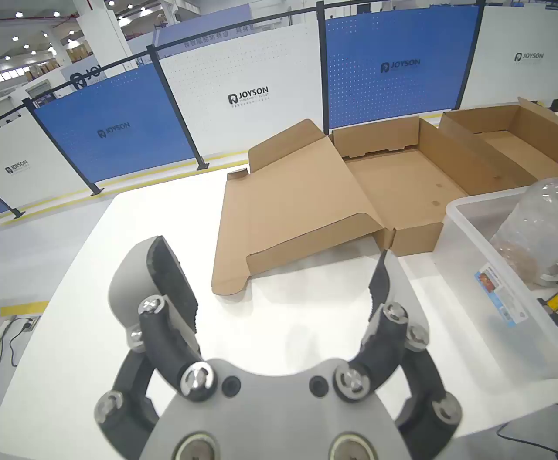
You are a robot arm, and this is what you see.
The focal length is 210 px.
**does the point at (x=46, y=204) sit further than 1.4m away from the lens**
yes

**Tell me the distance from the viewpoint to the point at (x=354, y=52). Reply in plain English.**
It's 1.748m away.

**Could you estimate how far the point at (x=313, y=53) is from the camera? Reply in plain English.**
I'd estimate 1.754m.

